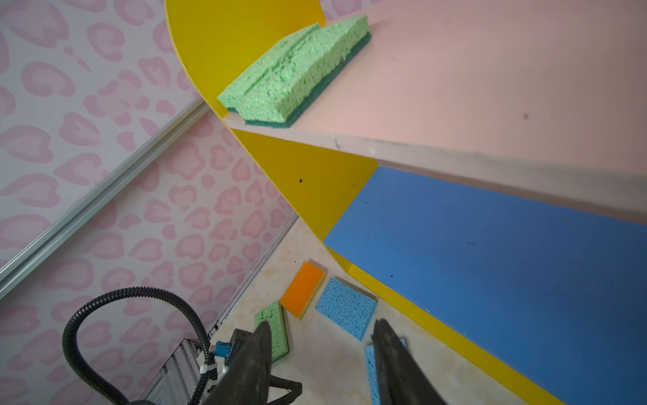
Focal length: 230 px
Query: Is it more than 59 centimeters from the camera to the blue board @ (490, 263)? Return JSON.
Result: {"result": false}
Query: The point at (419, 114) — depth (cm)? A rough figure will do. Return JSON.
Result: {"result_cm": 11}
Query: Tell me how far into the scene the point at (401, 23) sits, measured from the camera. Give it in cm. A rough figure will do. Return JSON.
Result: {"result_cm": 19}
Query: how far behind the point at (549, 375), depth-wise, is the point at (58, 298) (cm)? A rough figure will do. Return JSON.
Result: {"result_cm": 24}
